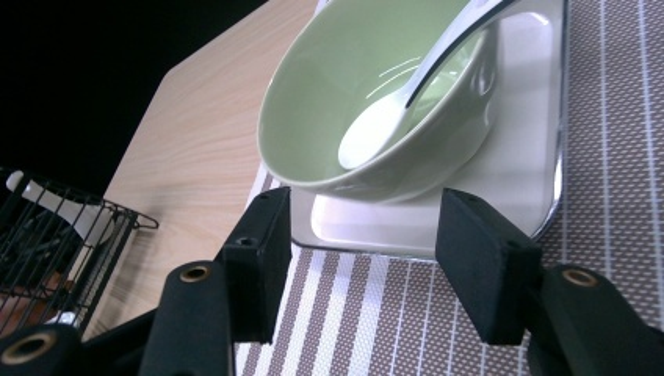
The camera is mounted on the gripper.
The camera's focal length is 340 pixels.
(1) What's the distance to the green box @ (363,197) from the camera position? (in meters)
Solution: Green box not found.
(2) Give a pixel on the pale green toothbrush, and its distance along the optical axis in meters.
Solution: Pale green toothbrush not visible.
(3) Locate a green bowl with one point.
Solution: (328,88)
